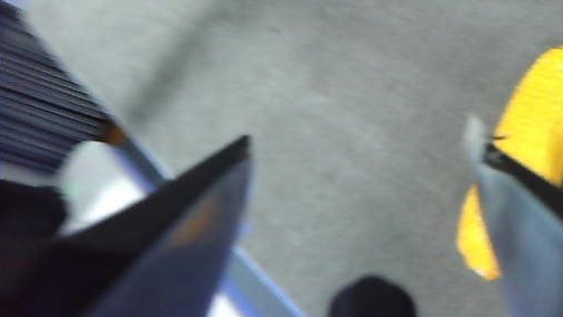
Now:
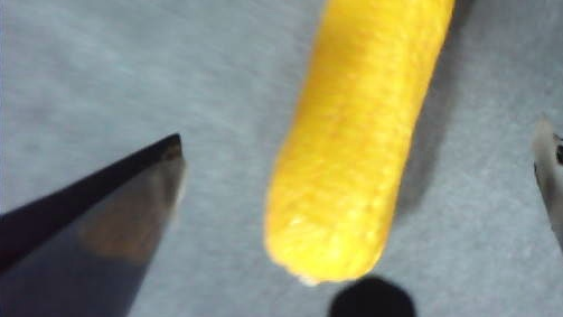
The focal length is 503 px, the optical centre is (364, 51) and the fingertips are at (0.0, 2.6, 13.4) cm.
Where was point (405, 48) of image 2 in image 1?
[547, 132]
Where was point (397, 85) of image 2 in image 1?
[541, 152]
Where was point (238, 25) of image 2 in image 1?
[451, 132]
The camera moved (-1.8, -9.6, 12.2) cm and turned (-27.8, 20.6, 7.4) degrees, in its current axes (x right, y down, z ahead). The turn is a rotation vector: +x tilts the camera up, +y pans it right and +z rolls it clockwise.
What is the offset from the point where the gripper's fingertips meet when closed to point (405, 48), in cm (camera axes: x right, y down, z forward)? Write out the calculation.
Same point in image 1: (547, 132)
Lens distortion: small
Without the rotation = (547, 132) rotated by (27.8, -20.6, -7.4) degrees = (352, -131)
Parallax in y = -131 - 48 = -179 px
Pixels from centre = -131 - 51 = -182 px
Depth = (focal length * move down - pixels from centre * move ahead) / parallax = (503 * (-9.6) - (-182) * 12.2) / (-179) = (-4828.8 - (-2220.4)) / (-179) = -2608.4 / (-179) = 14.6 cm
Right of the camera = (x - centre x) * depth / focal length = (405 - 364) * 14.6 / 503 = 1.2 cm
Down from the camera = (y - centre y) * depth / focal length = (48 - 51) * 14.6 / 503 = -0.1 cm
From the fingertips = (right, down, depth) - fingertips = (1.2, -0.1, 14.6) - (0.0, 2.6, 13.4) = (1.2, -2.7, 1.2) cm
Between the fingers? no
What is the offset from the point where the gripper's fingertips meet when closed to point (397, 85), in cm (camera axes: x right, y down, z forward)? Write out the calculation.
Same point in image 1: (541, 152)
Lens distortion: small
Without the rotation = (541, 152) rotated by (27.8, -20.6, -7.4) degrees = (348, -110)
Parallax in y = -110 - 85 = -195 px
Pixels from centre = -110 - 51 = -161 px
Depth = (focal length * move down - pixels from centre * move ahead) / parallax = (503 * (-9.6) - (-161) * 12.2) / (-195) = (-4828.8 - (-1964.2)) / (-195) = -2864.6 / (-195) = 14.7 cm
Right of the camera = (x - centre x) * depth / focal length = (397 - 364) * 14.7 / 503 = 1.0 cm
Down from the camera = (y - centre y) * depth / focal length = (85 - 51) * 14.7 / 503 = 1.0 cm
From the fingertips = (right, down, depth) - fingertips = (1.0, 1.0, 14.7) - (0.0, 2.6, 13.4) = (1.0, -1.6, 1.3) cm
Between the fingers? no
